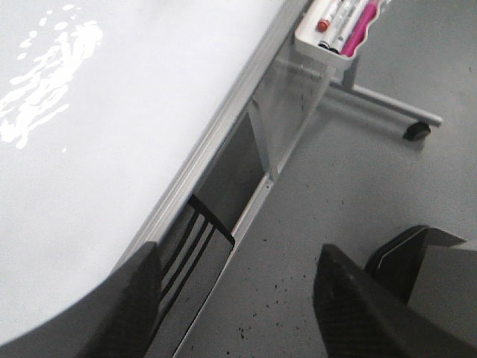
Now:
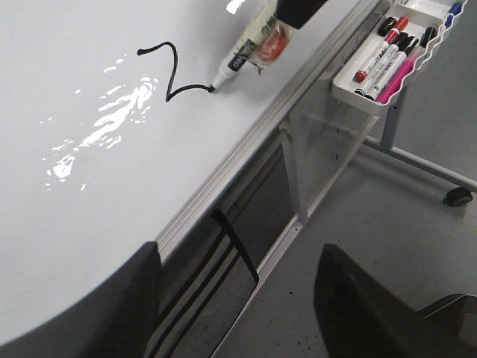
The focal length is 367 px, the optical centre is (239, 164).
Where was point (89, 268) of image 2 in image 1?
[56, 292]
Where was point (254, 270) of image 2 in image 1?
[229, 236]
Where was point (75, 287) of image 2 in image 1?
[42, 315]
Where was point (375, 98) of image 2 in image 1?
[340, 51]
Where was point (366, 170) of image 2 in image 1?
[330, 113]
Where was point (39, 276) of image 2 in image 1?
[0, 312]
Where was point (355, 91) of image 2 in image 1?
[319, 44]
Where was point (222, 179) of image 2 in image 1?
[190, 172]
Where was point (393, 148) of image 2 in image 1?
[354, 86]
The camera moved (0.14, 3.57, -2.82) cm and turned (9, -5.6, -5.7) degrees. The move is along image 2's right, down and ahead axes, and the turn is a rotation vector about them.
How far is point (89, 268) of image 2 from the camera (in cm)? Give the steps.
In image 1: (56, 292)
Lens distortion: small
Corrected for the turn = (56, 292) rotated by (-9, 5.6, 5.7) degrees = (74, 335)
Parallax in y = 335 − 268 = 67 px
Pixels from centre = 335 − 164 = 171 px
Depth = (focal length × move down − pixels from centre × move ahead) / parallax = (367 × 3.57 − 171 × (-2.82)) / 67 = (1310.19 − (-482.22)) / 67 = 1792.41 / 67 = 26.8 cm
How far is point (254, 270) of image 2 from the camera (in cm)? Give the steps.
In image 1: (229, 236)
Lens distortion: small
Corrected for the turn = (229, 236) rotated by (-9, 5.6, 5.7) degrees = (255, 299)
Parallax in y = 299 − 270 = 29 px
Pixels from centre = 299 − 164 = 135 px
Depth = (focal length × move down − pixels from centre × move ahead) / parallax = (367 × 3.57 − 135 × (-2.82)) / 29 = (1310.19 − (-380.7)) / 29 = 1690.89 / 29 = 58.3 cm
